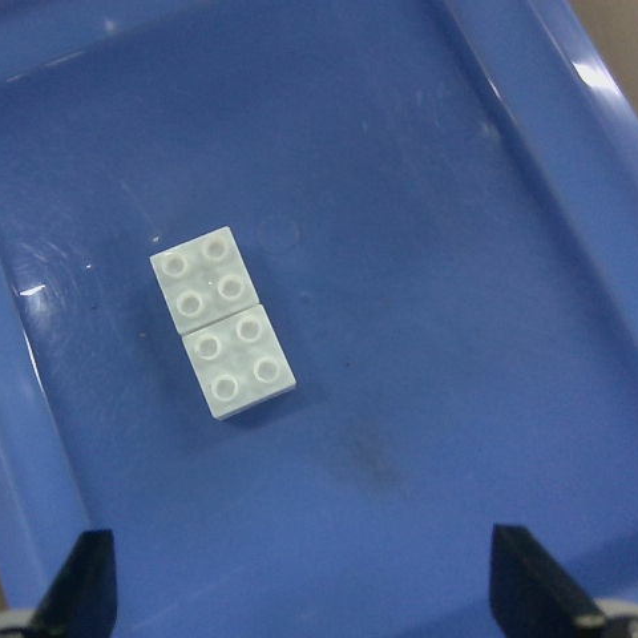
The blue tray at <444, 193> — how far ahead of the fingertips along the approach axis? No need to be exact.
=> 4 inches
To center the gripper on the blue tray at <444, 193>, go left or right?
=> right
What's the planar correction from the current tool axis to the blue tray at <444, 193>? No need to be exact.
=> right 3 inches and up 4 inches
